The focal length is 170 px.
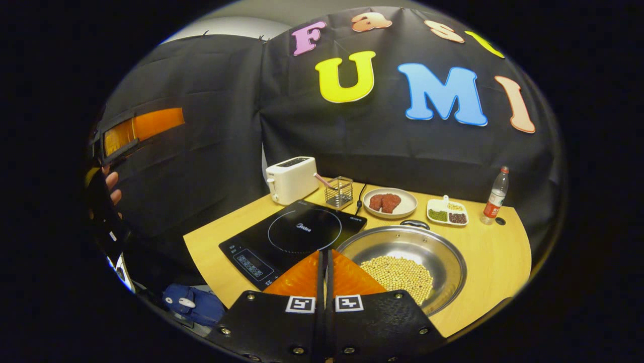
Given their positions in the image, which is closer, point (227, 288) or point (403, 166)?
point (227, 288)

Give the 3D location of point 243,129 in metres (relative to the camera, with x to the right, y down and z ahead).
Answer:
(-0.583, -0.458, 1.014)

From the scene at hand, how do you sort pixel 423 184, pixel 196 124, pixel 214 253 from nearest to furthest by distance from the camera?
pixel 214 253 → pixel 423 184 → pixel 196 124

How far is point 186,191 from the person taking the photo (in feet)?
2.414

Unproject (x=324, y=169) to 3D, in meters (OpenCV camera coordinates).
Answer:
(0.006, -0.102, 0.890)

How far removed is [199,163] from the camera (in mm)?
805

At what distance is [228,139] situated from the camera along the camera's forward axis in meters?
0.938

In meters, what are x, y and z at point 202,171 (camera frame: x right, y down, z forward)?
(-0.773, -0.103, 0.824)

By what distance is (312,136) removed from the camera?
842 millimetres

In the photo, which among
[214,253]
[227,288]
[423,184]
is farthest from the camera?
[423,184]

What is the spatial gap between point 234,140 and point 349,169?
81.9 centimetres

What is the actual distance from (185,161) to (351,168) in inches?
39.70

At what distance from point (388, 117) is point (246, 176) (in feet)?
3.274

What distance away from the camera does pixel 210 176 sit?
0.869 metres

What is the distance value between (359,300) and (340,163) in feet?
2.570

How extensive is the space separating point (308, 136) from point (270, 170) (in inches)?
14.82

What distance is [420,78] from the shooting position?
0.421 metres

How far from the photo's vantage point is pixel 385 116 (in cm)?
59.2

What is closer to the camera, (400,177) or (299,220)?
(299,220)

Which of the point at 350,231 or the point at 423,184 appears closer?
the point at 350,231

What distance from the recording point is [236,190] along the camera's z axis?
102.5cm

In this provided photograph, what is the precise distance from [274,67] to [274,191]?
3.087 ft

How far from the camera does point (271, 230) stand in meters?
0.396
